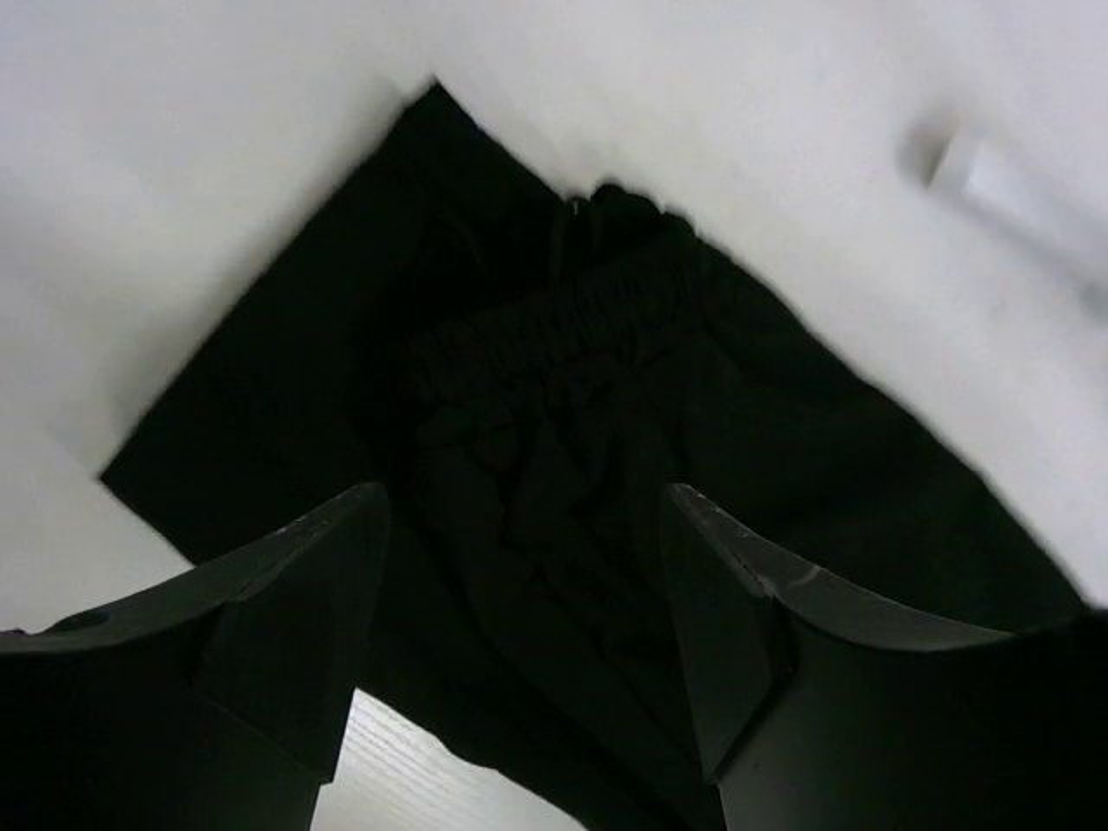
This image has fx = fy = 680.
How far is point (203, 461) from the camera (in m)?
0.248
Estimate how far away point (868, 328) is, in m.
0.361
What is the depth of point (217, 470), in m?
0.249
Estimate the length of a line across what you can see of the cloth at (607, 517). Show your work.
Actual size ≈ 23.8 cm
Edge pixels: (433, 730), (782, 305)
Size in the image = sqrt((782 - 433)^2 + (730 - 305)^2) = 550 px
